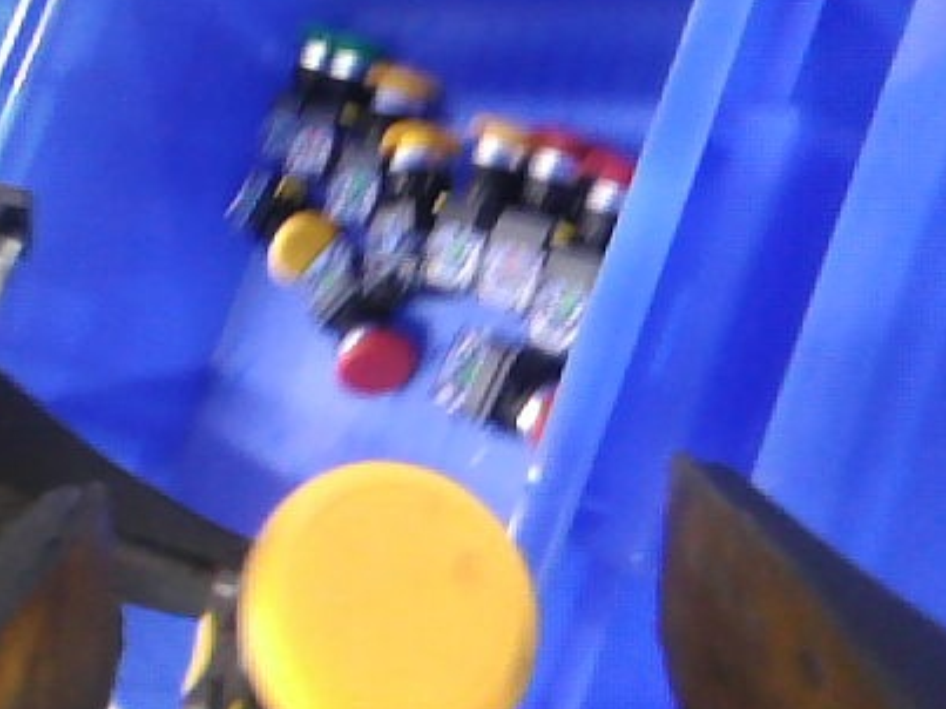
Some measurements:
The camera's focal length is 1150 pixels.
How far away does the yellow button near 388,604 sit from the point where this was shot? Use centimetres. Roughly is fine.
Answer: 12 centimeters.
